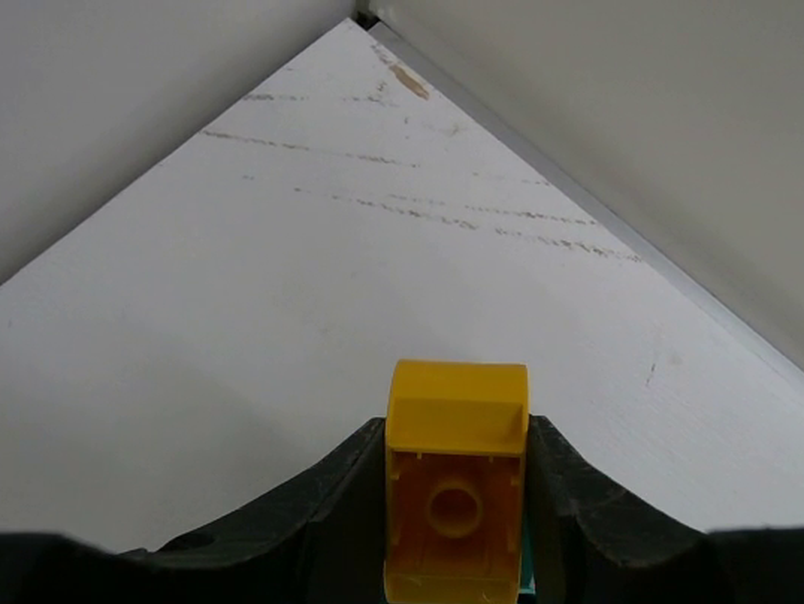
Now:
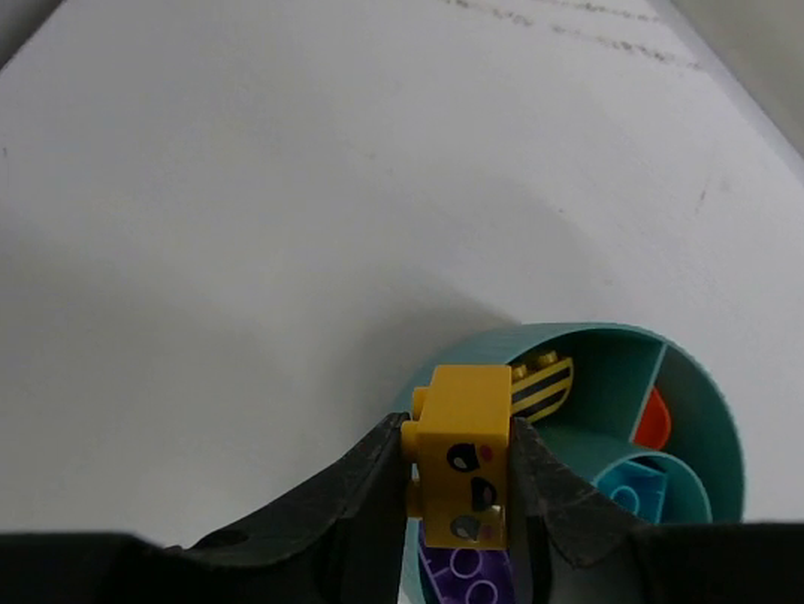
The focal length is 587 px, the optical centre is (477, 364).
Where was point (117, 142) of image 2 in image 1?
[105, 315]
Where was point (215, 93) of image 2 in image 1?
[195, 279]
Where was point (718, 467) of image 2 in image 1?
out of view
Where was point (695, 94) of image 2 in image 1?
[637, 281]
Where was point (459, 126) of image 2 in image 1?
[407, 306]
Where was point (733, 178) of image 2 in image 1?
[683, 352]
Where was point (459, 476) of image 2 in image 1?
moved
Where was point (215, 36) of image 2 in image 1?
[203, 239]
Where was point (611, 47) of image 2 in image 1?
[552, 244]
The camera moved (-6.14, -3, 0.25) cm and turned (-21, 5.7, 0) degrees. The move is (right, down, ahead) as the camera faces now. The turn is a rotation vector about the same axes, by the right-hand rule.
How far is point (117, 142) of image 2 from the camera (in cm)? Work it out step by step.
Same point in image 1: (105, 315)
Lens distortion: small
With the camera's turn undone = (105, 315) rotated by (21, -5.7, 0) degrees = (-32, 67)
Parallax in x = -32 - 117 = -149 px
Pixels from centre = -32 - 477 = -509 px
Depth = (focal length * move right - pixels from centre * move ahead) / parallax = (587 * (-6.14) - (-509) * 0.25) / (-149) = (-3604.18 - (-127.25)) / (-149) = -3476.93 / (-149) = 23.3 cm
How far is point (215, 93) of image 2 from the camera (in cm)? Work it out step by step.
Same point in image 1: (195, 279)
Lens distortion: small
With the camera's turn undone = (195, 279) rotated by (21, -5.7, 0) degrees = (72, 22)
Parallax in x = 72 - 215 = -143 px
Pixels from centre = 72 - 477 = -405 px
Depth = (focal length * move right - pixels from centre * move ahead) / parallax = (587 * (-6.14) - (-405) * 0.25) / (-143) = (-3604.18 - (-101.25)) / (-143) = -3502.93 / (-143) = 24.5 cm
